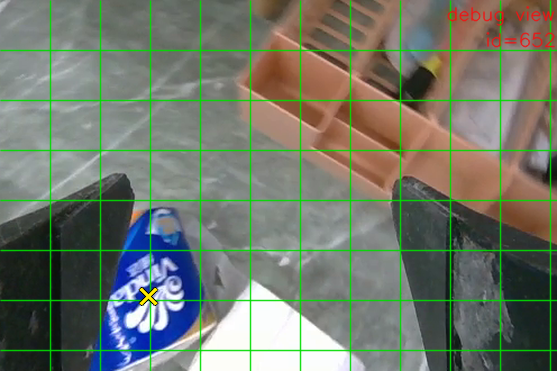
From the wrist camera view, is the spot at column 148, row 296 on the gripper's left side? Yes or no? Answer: yes
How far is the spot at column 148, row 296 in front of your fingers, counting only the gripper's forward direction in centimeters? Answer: 2.6
